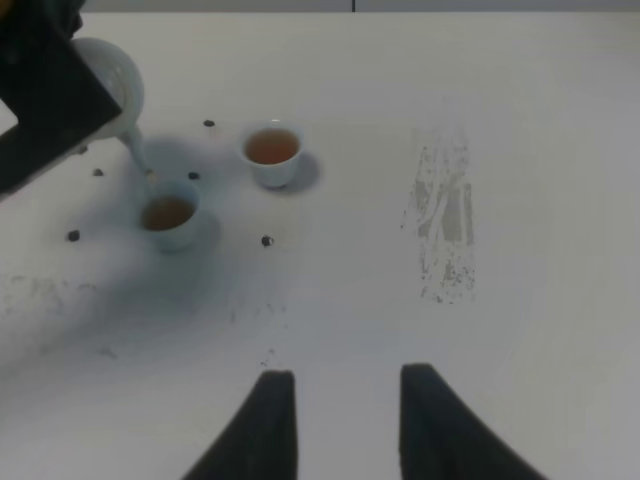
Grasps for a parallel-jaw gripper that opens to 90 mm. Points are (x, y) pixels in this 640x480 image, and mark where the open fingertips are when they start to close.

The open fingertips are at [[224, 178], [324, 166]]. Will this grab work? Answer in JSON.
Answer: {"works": true}

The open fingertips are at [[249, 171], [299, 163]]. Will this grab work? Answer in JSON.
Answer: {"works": false, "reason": "too_narrow"}

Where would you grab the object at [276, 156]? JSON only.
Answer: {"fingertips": [[228, 174], [319, 161]]}

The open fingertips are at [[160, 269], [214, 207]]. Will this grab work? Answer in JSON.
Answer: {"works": true}

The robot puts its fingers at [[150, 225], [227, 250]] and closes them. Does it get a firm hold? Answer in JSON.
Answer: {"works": false, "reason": "finger_hits_object"}

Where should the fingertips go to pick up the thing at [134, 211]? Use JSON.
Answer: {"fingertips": [[122, 246], [221, 213]]}

